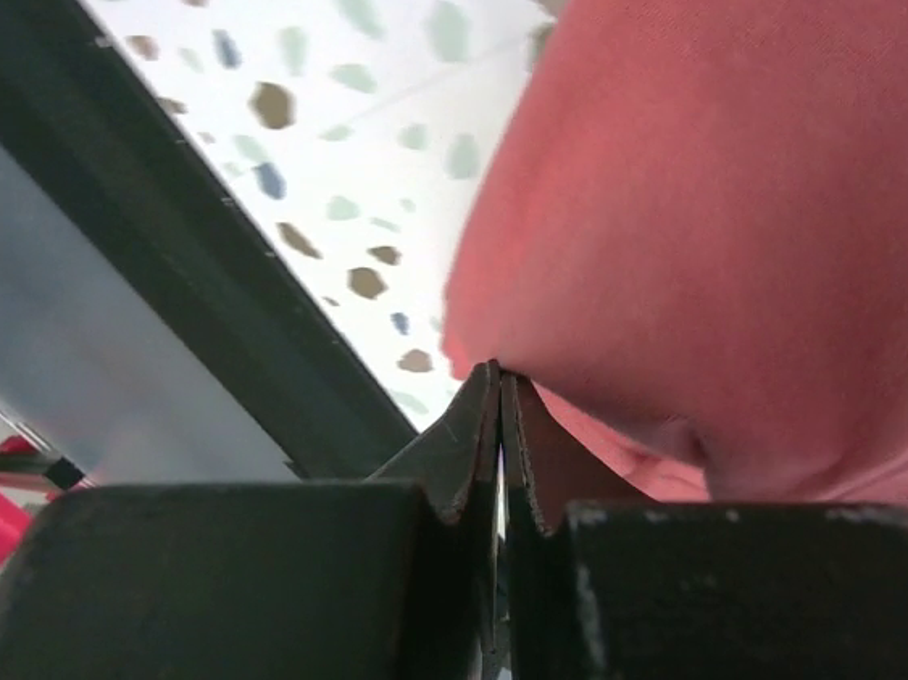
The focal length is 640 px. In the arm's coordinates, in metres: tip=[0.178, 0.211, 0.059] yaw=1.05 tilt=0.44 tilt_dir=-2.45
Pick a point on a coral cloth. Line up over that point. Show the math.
Coral cloth: at (736, 244)
Going straight down, the gripper lands at: (538, 315)
Gap right in the picture: about 0.042 m
Gap up in the picture: about 0.023 m
Picture right, in the arm's axes = (cos(yaw), sin(yaw)) = (cos(1.05), sin(1.05)) = (0.498, 0.867)
Picture up, in the arm's axes = (-sin(yaw), cos(yaw)) = (-0.867, 0.498)
Move = gap right * picture right + gap up * picture up = 0.042 * (0.498, 0.867) + 0.023 * (-0.867, 0.498) = (0.001, 0.048) m
Target = tip + move = (0.178, 0.211) + (0.001, 0.048) = (0.179, 0.259) m
Distance to move = sqrt(0.001^2 + 0.048^2) = 0.048 m
Lined up to begin with (within 0.02 m)? 0.048 >= 0.02, so no
